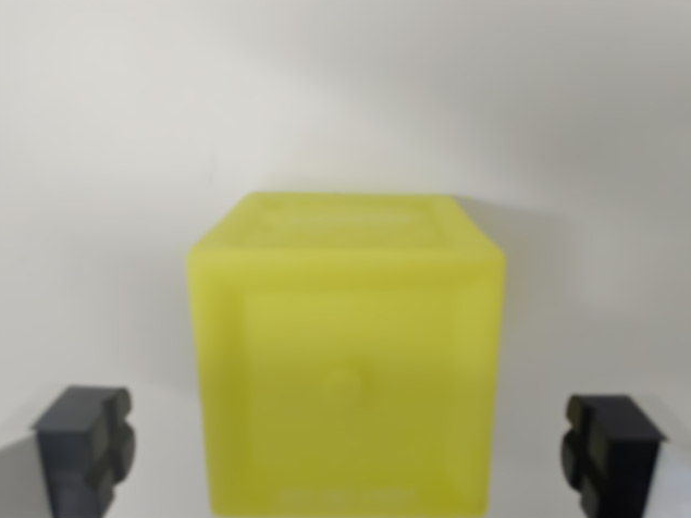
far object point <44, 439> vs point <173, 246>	point <173, 246>
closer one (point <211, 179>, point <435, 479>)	point <435, 479>
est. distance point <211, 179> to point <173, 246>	0.021 metres
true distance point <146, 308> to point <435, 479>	0.091 metres
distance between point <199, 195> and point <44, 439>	0.073 metres
